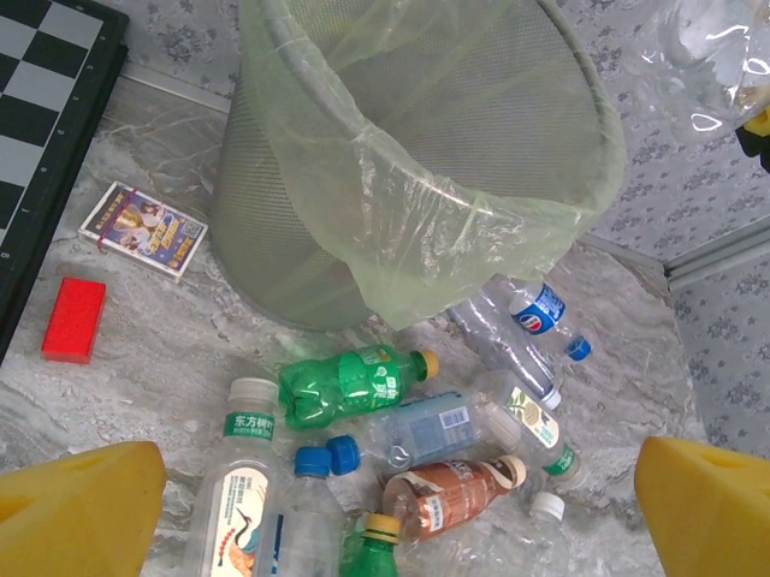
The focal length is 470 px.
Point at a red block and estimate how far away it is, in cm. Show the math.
Pixel: (73, 319)
Opposite edges: (63, 361), (85, 279)
Span in pixels = sqrt((85 - 63)**2 + (361 - 279)**2) = 85 px
Actual span ~ 6.4 cm
Distance = focal length * actual span / span in pixels = 470 * 6.4 / 85 = 35.4 cm
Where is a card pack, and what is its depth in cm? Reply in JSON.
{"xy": [143, 228], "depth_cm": 41.7}
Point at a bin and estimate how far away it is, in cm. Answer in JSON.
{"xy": [481, 204], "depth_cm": 22.7}
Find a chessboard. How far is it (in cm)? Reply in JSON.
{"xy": [48, 108], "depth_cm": 39.3}
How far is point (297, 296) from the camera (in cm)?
39.4
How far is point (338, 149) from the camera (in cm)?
21.9
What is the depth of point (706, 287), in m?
0.855
